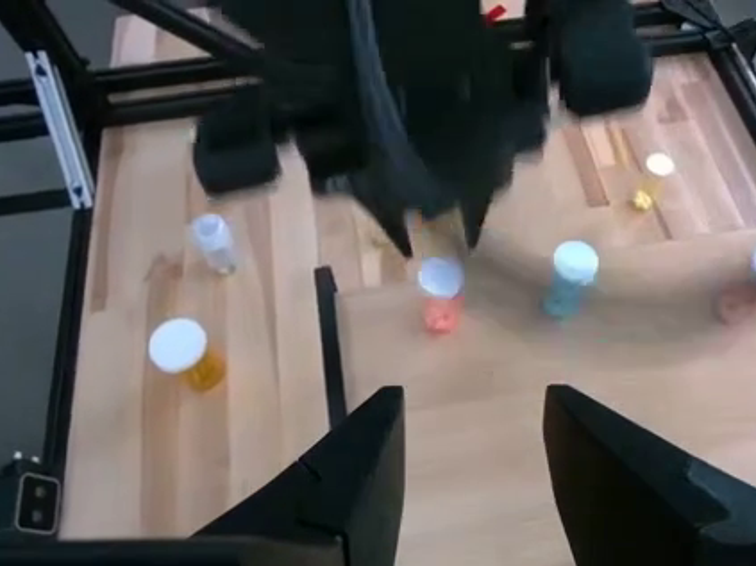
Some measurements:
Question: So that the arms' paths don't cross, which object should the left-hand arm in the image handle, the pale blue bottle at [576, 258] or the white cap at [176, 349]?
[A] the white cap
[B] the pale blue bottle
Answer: A

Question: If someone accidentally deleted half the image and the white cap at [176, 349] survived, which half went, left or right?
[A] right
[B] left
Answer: A

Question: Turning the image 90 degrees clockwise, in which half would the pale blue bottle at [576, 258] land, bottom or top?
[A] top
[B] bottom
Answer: B

